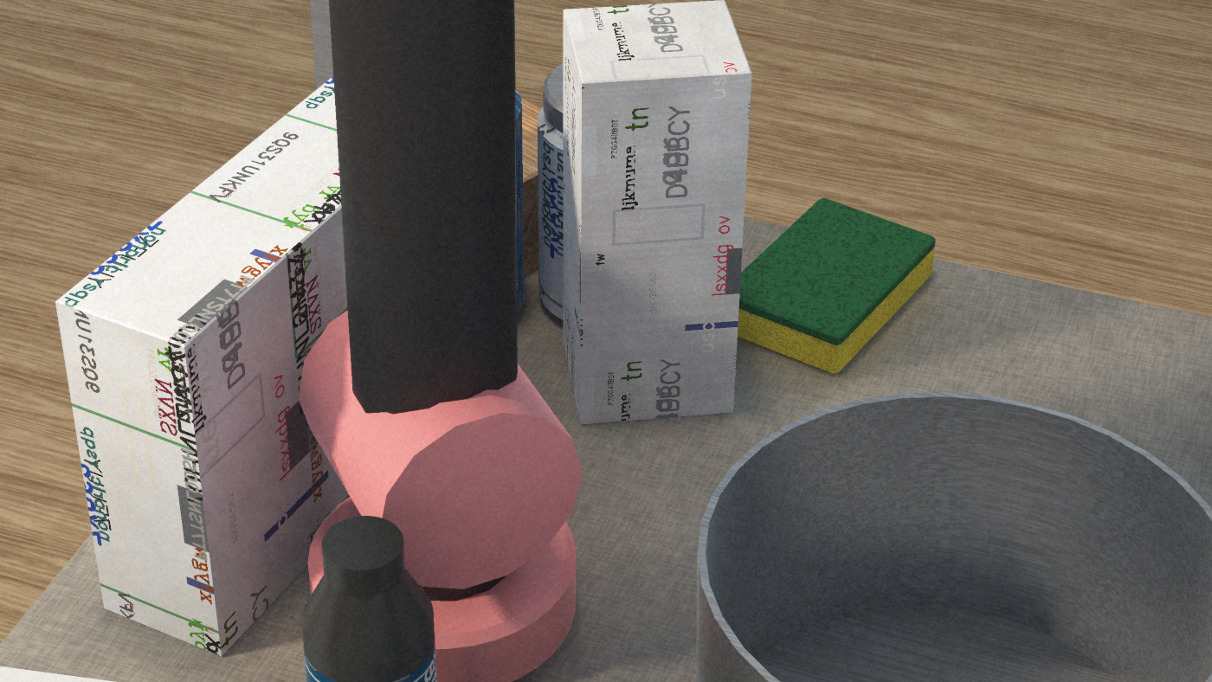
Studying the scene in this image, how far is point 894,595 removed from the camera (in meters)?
1.009

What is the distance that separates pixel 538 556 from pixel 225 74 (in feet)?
7.231

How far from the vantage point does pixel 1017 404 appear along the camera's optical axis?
945mm

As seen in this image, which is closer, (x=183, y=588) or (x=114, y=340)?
(x=114, y=340)

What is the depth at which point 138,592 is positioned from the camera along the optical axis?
0.992 m

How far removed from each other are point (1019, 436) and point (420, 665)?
25.9cm

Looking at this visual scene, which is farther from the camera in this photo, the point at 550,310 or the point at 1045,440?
the point at 550,310

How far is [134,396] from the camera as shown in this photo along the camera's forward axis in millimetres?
922

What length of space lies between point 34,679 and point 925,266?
0.503m

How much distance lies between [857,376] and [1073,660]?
0.211 meters

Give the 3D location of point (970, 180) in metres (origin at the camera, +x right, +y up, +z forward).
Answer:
(0.449, 0.197, 2.914)

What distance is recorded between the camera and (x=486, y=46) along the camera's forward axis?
0.823m

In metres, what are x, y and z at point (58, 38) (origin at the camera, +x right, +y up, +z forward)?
(-0.732, 0.405, 3.169)

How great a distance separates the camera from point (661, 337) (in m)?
1.090

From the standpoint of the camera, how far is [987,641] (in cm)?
99.6

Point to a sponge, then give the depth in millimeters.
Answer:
[831, 284], 1167 millimeters

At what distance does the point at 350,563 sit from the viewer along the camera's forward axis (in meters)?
0.858

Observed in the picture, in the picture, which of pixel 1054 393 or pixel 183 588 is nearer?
pixel 183 588
